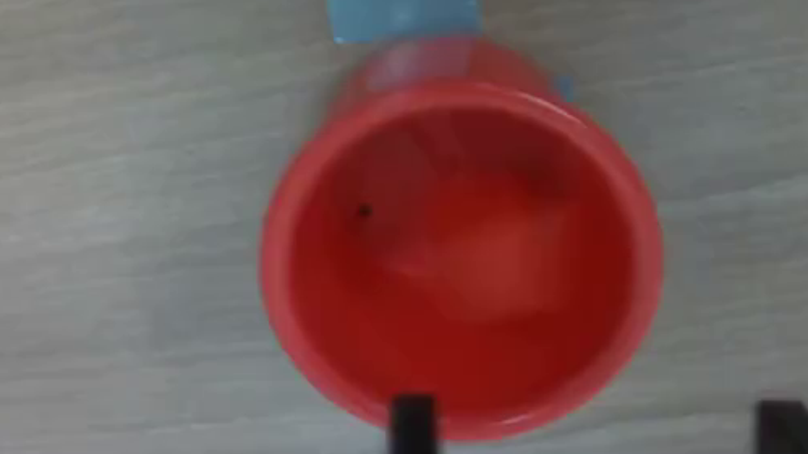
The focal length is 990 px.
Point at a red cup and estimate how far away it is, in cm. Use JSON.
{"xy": [460, 239], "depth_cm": 29.1}
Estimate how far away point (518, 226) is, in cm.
28.6
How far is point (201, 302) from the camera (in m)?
0.324
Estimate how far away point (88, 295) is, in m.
0.325
